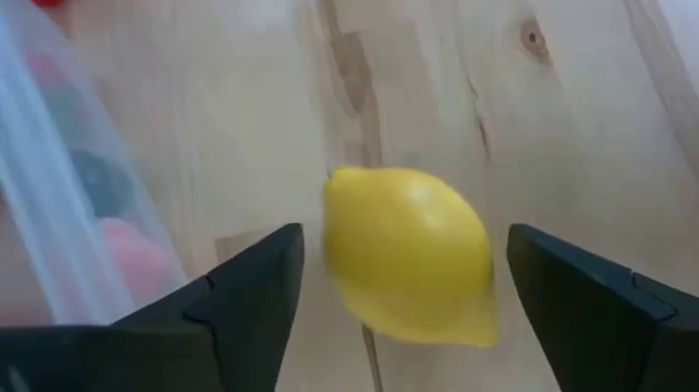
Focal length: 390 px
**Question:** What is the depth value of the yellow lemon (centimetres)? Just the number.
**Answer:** 9.0

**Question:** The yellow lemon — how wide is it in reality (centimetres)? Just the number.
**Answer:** 4.3

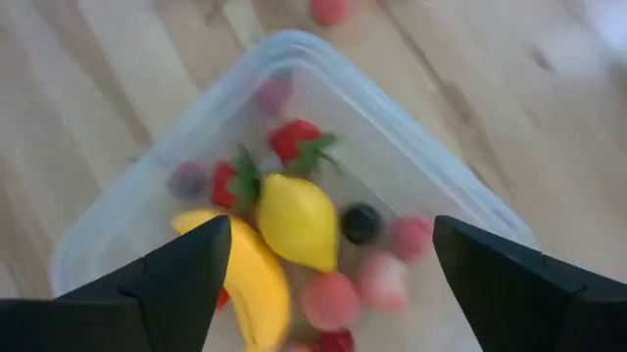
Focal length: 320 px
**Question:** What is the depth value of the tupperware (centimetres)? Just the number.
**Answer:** 20.6

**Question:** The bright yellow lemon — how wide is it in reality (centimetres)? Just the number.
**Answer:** 4.7

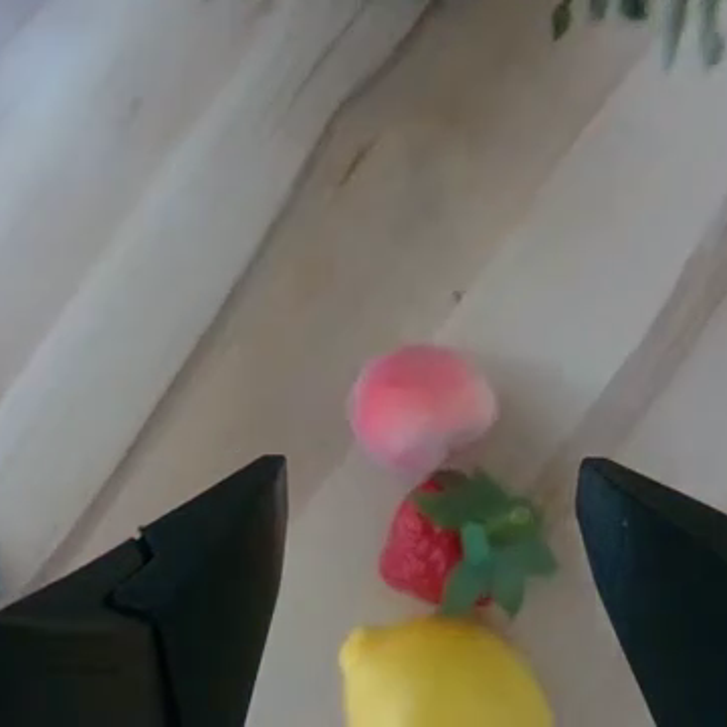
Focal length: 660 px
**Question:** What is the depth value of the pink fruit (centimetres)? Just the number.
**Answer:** 15.3

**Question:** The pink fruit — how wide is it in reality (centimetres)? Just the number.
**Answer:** 3.3

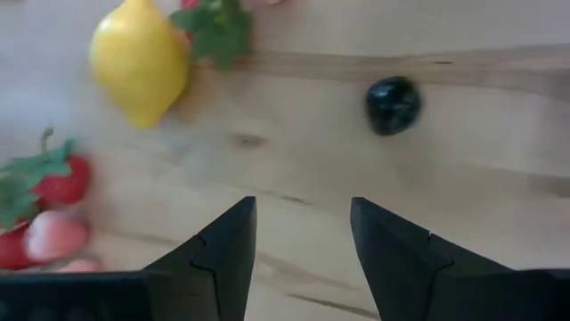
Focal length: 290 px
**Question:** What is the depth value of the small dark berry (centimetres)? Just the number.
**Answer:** 12.1

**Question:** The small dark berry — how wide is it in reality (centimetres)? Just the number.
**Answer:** 2.3

